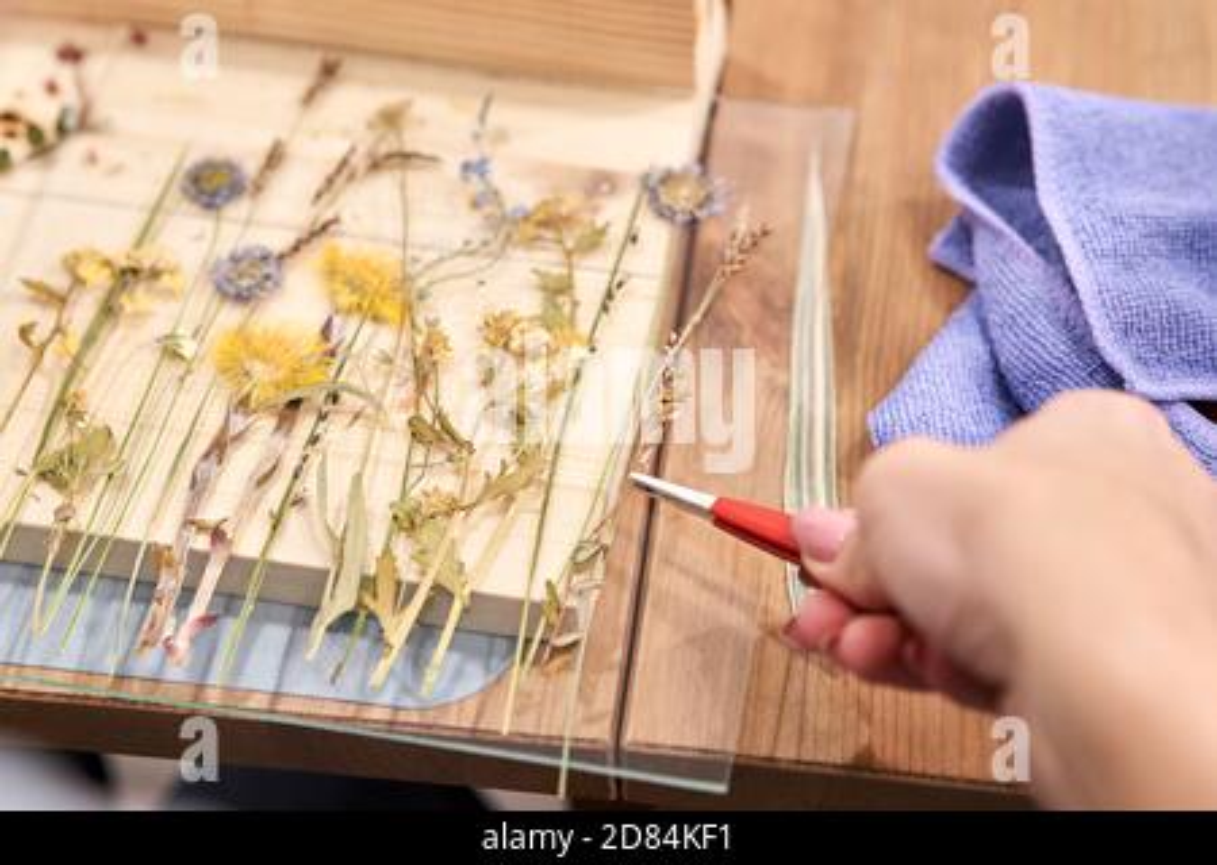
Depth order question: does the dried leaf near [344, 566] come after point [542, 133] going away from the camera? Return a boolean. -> False
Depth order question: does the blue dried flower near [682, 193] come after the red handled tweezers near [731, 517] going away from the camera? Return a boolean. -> True
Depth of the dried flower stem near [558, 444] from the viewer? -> 62.4 cm
